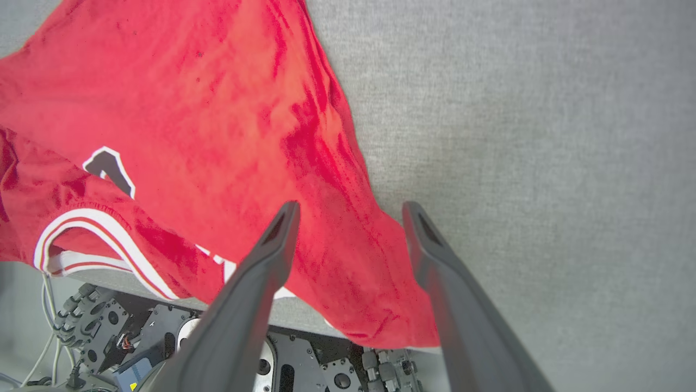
<question>What's the depth of the spot at x=178, y=84 in this frame? [millimeters] Tell me briefly.</question>
<answer>173 millimeters from the camera.</answer>
<question>How far does the spot at x=329, y=112 lie from the point of view of this shot? [millimeters] Tell me briefly.</question>
<answer>About 158 millimeters.</answer>
<question>Determine whether the spot at x=509, y=231 is positioned at a distance of less than 70 millimeters from the camera. (yes/no)</question>
<answer>No.</answer>
<question>Find which of the spot at x=152, y=262 and the spot at x=292, y=120 lies farther from the camera. Tell me briefly.</question>
<answer>The spot at x=152, y=262, I'd say.</answer>
